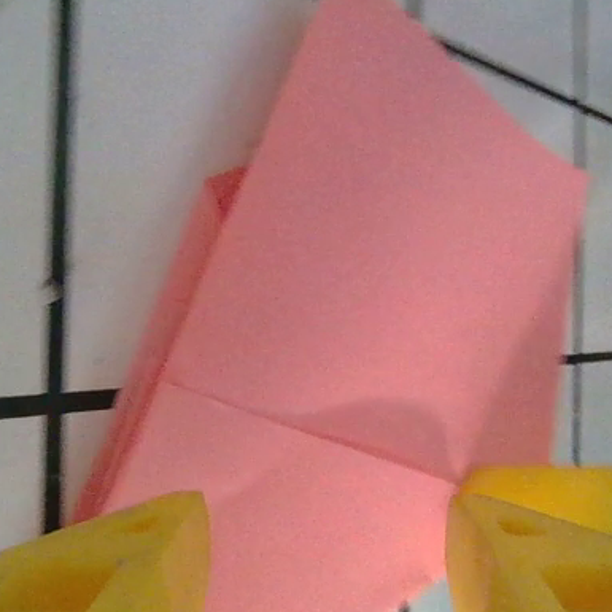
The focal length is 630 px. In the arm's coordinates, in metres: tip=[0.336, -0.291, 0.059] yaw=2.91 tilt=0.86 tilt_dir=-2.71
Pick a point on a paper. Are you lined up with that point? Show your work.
Paper: pixel (383, 277)
Going straight down, the gripper lands at: (171, 465)
Offset right in the picture ≈ 0.057 m
Offset up in the picture ≈ 0.040 m
Picture right, in the arm's axes = (cos(yaw), sin(yaw)) = (cos(2.91), sin(2.91)) = (-0.973, 0.230)
Picture up, in the arm's axes = (-sin(yaw), cos(yaw)) = (-0.230, -0.973)
Move = offset right × picture right + offset up × picture up = 0.057 × (-0.973, 0.230) + 0.040 × (-0.230, -0.973) = (-0.065, -0.026) m
Target = tip + move = (0.336, -0.291) + (-0.065, -0.026) = (0.271, -0.317) m
Length of the move = √((-0.065)² + (-0.026)²) = 0.070 m
Lined up (within 0.02 m)? 0.070 ≥ 0.02, so no
